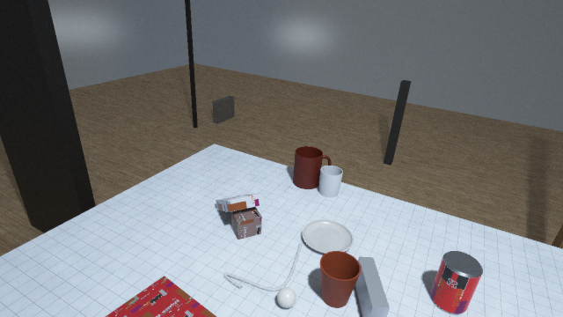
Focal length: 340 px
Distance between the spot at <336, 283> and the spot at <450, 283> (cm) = 23
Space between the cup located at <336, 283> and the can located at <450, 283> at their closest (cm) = 17
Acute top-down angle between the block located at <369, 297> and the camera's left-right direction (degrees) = 89
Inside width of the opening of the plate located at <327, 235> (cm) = 13
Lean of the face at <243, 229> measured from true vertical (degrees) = 0
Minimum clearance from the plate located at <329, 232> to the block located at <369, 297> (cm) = 7
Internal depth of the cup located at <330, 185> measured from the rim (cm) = 8
